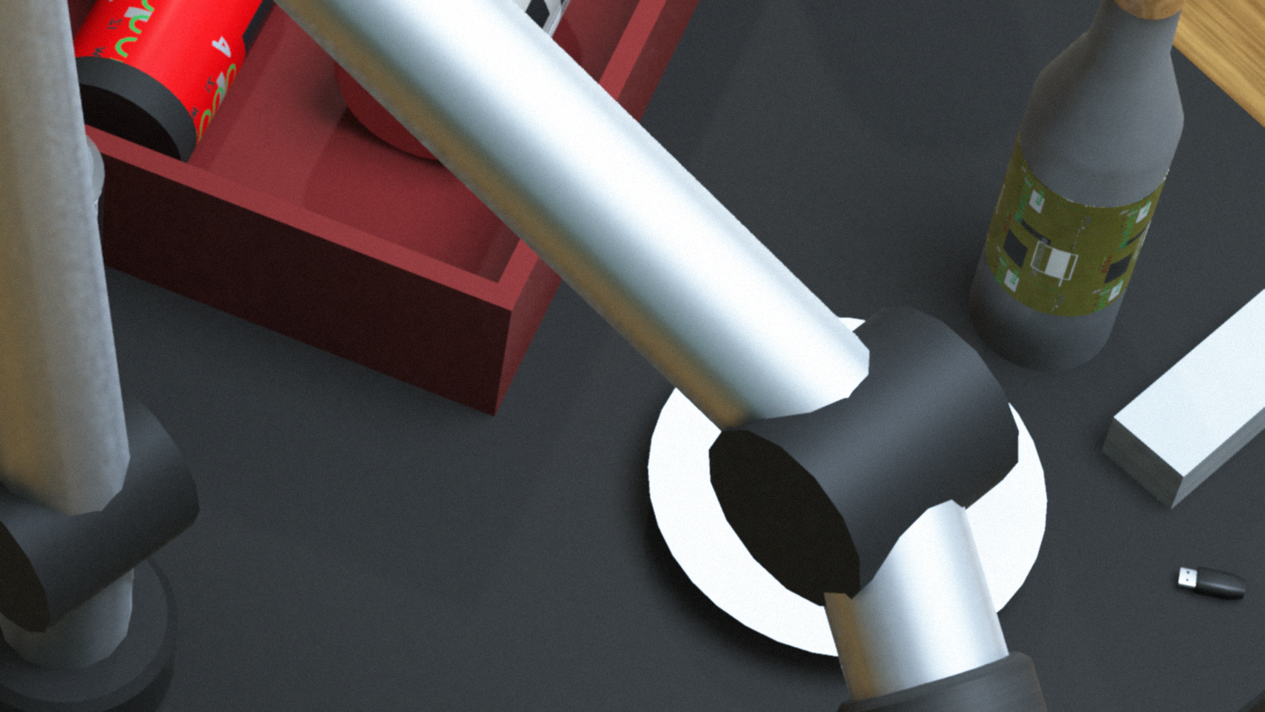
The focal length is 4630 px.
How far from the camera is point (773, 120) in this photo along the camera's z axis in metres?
1.938

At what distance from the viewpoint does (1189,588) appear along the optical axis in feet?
6.012

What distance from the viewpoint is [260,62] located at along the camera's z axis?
6.301 feet

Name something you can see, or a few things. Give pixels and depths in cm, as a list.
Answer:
- plug (1213, 583): 182.6 cm

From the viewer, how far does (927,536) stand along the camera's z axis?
1381 millimetres

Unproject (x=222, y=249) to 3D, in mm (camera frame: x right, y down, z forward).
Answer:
(-161, -42, 1819)

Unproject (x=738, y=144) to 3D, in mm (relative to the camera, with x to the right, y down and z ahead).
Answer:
(44, -88, 1929)

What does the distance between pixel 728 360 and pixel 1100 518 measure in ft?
1.655

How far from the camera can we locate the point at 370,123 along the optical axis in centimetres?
189.3

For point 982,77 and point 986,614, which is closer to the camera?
point 986,614

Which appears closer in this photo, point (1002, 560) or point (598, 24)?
point (1002, 560)

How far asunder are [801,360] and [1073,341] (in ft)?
1.674

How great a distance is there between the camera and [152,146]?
1.844m

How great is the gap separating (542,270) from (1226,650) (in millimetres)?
308

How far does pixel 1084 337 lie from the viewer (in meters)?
1.867

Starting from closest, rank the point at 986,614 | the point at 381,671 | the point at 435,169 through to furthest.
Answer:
the point at 986,614
the point at 381,671
the point at 435,169

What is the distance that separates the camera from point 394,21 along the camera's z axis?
1.344m
